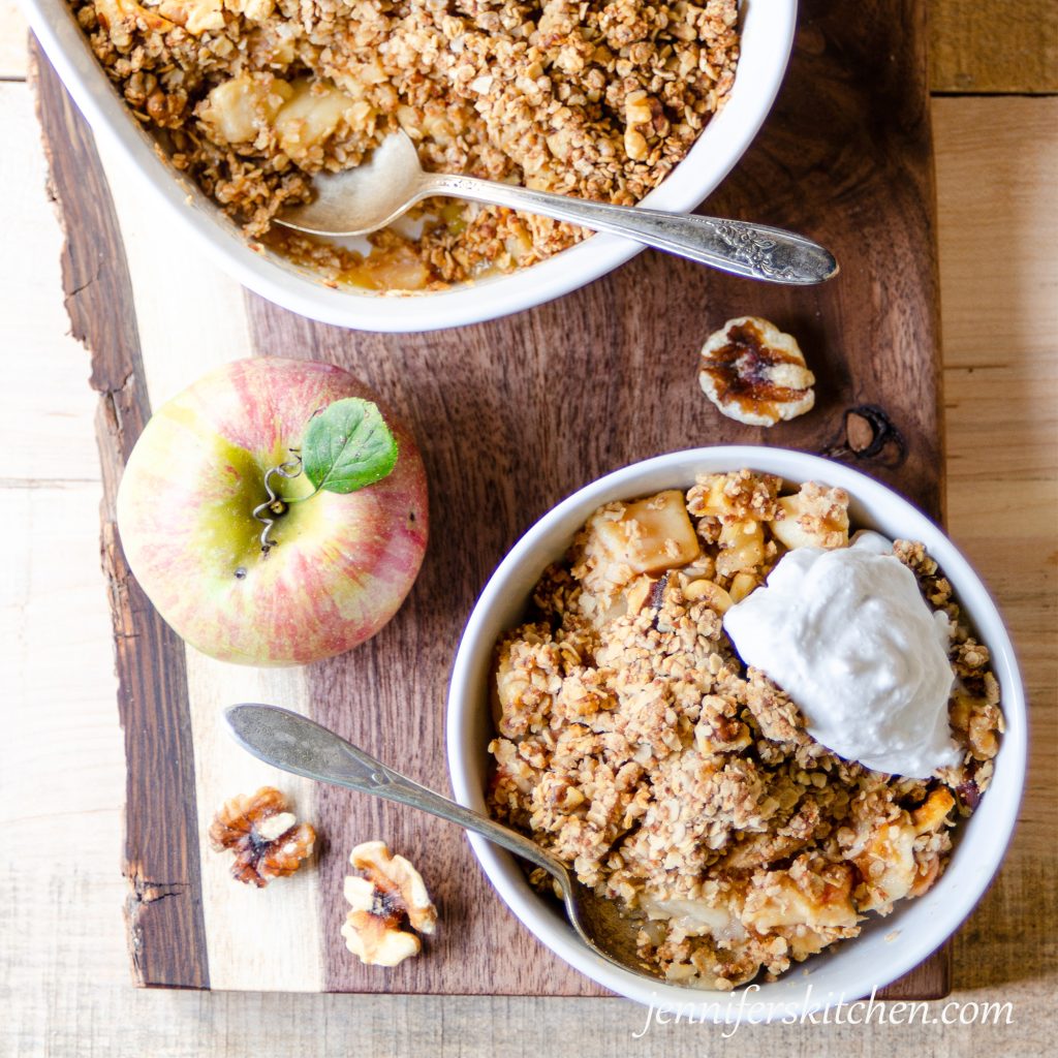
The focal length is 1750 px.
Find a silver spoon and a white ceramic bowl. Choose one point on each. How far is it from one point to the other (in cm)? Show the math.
Silver spoon: at (652, 228), depth: about 42.2 cm
White ceramic bowl: at (879, 934), depth: about 43.2 cm
Offset across the image: about 18.2 cm
Depth offset = 43.2 - 42.2 = 1.0 cm
Total distance = sqrt(offset across the image^2 + depth offset^2) = sqrt(18.2^2 + 1.0^2) = 18.2 cm
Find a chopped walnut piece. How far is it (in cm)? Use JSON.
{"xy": [385, 907], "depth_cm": 46.8}
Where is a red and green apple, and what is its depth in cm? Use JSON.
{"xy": [287, 537], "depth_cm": 43.5}
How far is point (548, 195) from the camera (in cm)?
43.2
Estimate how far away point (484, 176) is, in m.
0.45
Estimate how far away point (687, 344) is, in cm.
47.3
